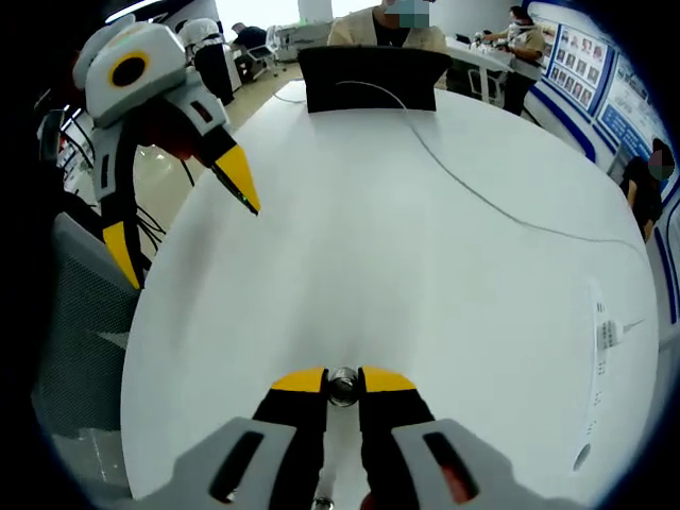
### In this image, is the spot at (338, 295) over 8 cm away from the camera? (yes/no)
Yes.

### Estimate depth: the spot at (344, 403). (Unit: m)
About 0.091 m.

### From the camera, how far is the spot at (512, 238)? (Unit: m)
About 0.192 m.

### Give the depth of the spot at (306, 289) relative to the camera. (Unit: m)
About 0.181 m.

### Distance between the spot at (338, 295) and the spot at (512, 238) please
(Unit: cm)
About 19.5 cm.

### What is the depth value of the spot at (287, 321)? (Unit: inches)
About 6.7 in.

